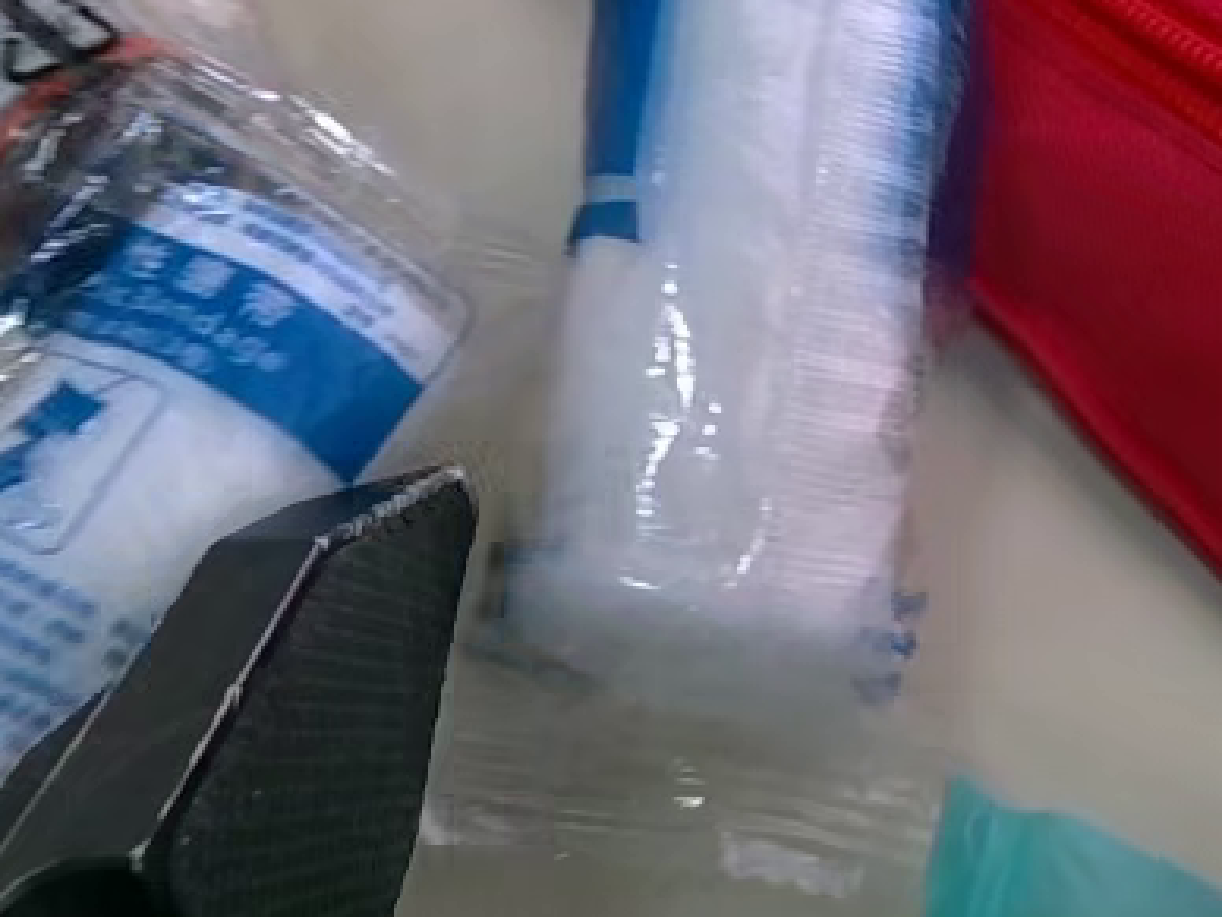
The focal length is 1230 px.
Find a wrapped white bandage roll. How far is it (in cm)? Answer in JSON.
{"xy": [773, 222], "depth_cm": 11.0}
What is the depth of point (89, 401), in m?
0.10
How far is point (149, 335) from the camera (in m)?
0.10
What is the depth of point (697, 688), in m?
0.10
